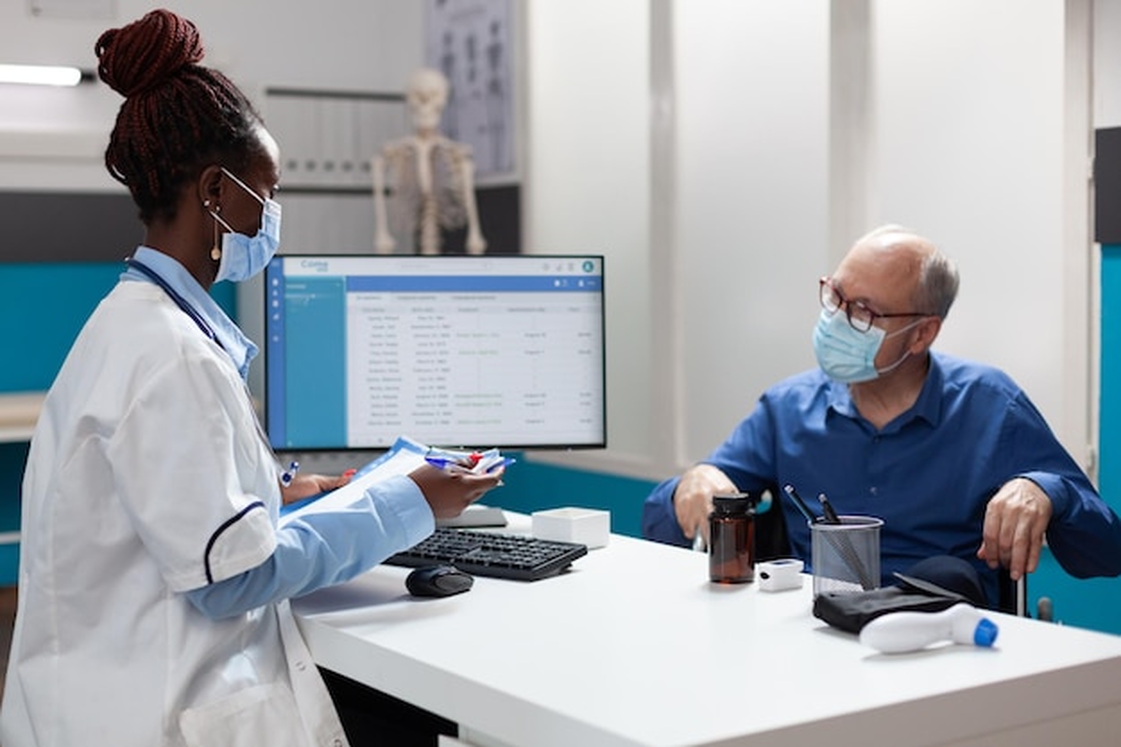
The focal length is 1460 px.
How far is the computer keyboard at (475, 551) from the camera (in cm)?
197.2
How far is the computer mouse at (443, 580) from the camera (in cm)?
179.1
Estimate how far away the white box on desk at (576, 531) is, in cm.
211.5
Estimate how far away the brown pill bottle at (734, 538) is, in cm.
183.9
